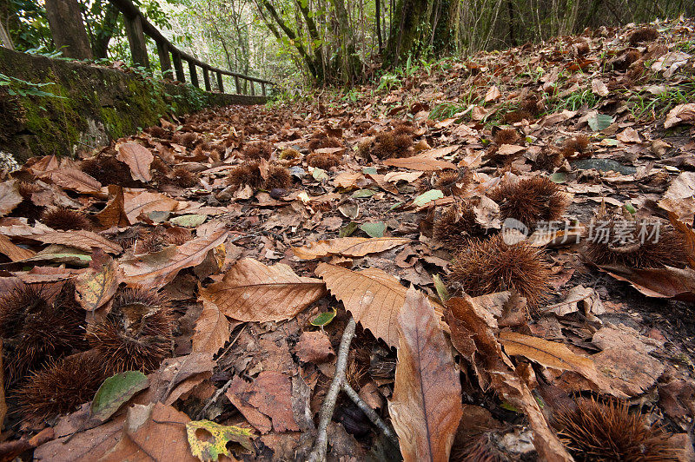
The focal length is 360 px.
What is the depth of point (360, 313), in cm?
23.9
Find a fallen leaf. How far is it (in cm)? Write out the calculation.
Location: (367, 298)
Edge pixels: (320, 263), (397, 322)
Size in pixels = sqrt((397 - 320)**2 + (322 - 263)**2) = 97 px
Real size ~ 6.9 cm
Distance from the camera = focal length * real size / size in pixels = 360 * 6.9 / 97 = 25.6 cm
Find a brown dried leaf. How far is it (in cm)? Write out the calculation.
Location: (262, 292)
Edge pixels: (200, 292), (325, 292)
Size in pixels = 325 - 200 = 125 px
Real size ~ 9.6 cm
Distance from the camera = focal length * real size / size in pixels = 360 * 9.6 / 125 = 27.6 cm
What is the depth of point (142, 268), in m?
0.257
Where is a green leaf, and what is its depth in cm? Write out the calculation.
Location: (116, 392)
Edge pixels: (92, 413), (142, 372)
Size in pixels = sqrt((142 - 92)**2 + (413 - 372)**2) = 65 px
Real size ~ 3.5 cm
Distance from the camera = focal length * real size / size in pixels = 360 * 3.5 / 65 = 19.4 cm
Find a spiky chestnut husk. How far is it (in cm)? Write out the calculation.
Location: (637, 247)
Edge pixels: (585, 246), (685, 248)
Size in pixels = sqrt((685 - 585)**2 + (248 - 246)**2) = 100 px
Real size ~ 7.2 cm
Distance from the camera = focal length * real size / size in pixels = 360 * 7.2 / 100 = 25.9 cm
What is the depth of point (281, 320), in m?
0.262
